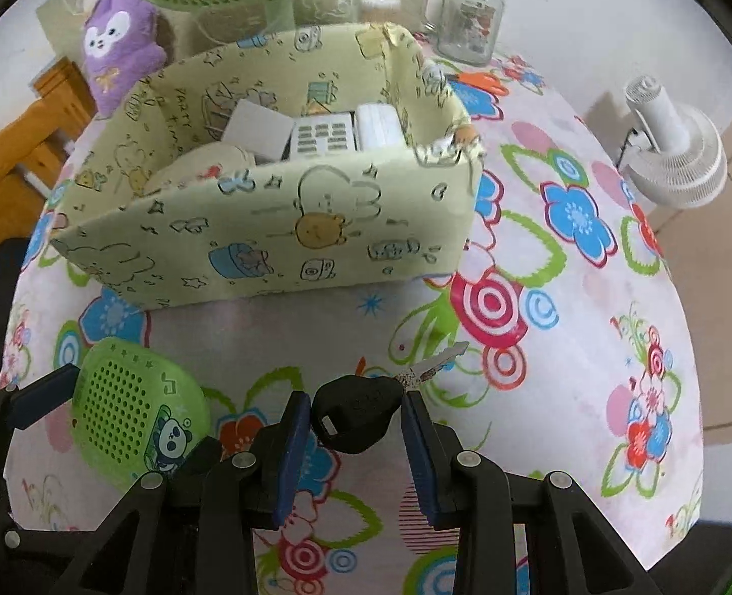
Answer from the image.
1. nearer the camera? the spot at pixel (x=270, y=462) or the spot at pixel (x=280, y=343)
The spot at pixel (x=270, y=462)
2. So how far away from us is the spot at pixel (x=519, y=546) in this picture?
11.8 cm
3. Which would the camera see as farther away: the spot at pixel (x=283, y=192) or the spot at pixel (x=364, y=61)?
The spot at pixel (x=364, y=61)
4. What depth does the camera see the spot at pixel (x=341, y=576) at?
12.0 cm
